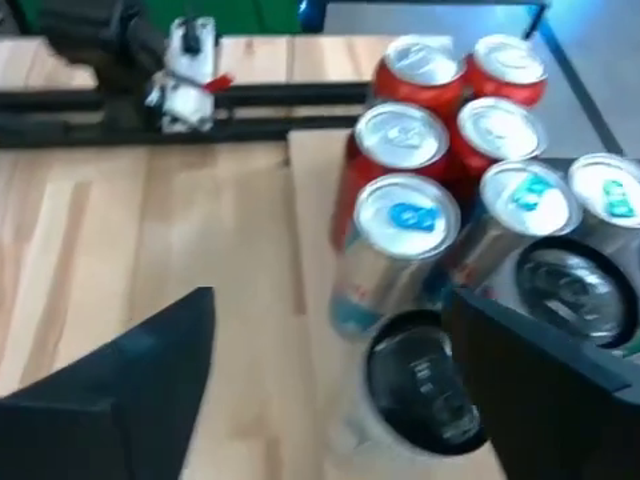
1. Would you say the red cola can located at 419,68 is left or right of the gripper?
Right, I think.
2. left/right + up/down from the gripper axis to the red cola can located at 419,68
It's 0.073 m right and 0.059 m up.
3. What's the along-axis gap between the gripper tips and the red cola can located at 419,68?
About 0.230 m, forward only.
